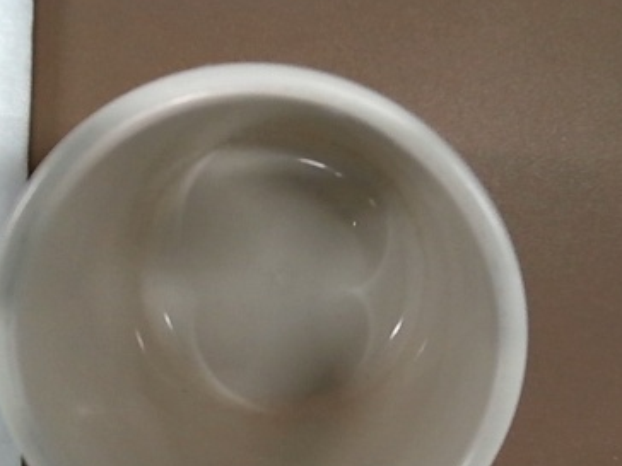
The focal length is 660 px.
- lens-to-mug seen at [260, 326] distance: 20 centimeters.
- depth separation the surface at [122, 403] to the surface at [199, 383]: 3 centimeters.
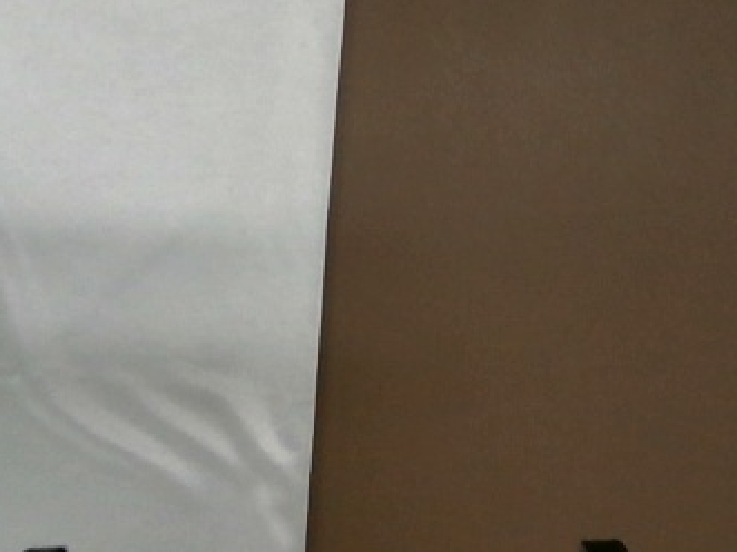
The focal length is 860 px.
- lens-to-tabletop seen at [715, 150] distance: 54 centimeters.
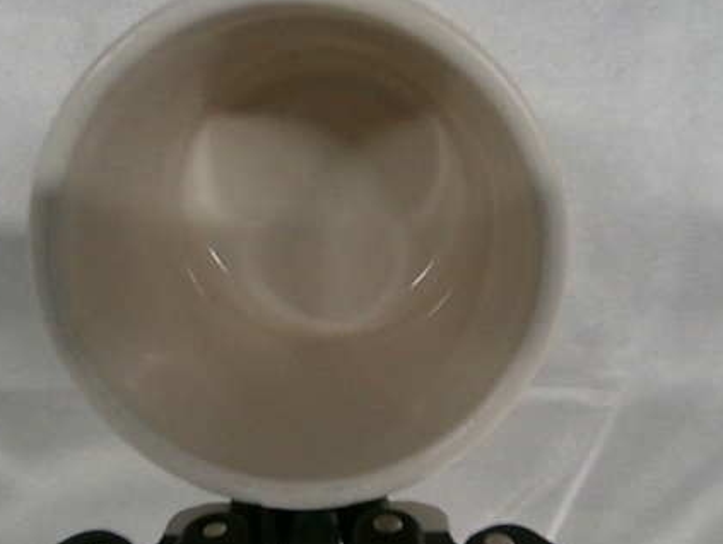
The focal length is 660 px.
- lens-to-surface at [346, 105] distance: 19 centimeters.
